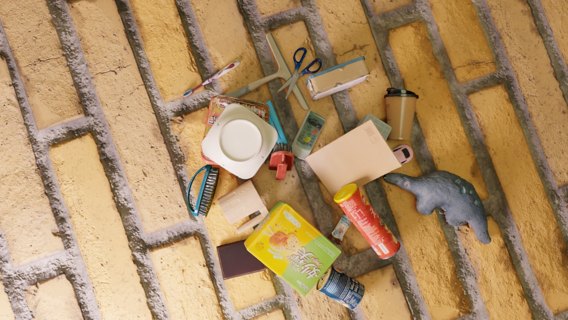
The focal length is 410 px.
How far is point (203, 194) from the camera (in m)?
1.067
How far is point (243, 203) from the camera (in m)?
1.054
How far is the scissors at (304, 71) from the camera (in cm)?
114.5
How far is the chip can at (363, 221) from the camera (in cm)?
109.6
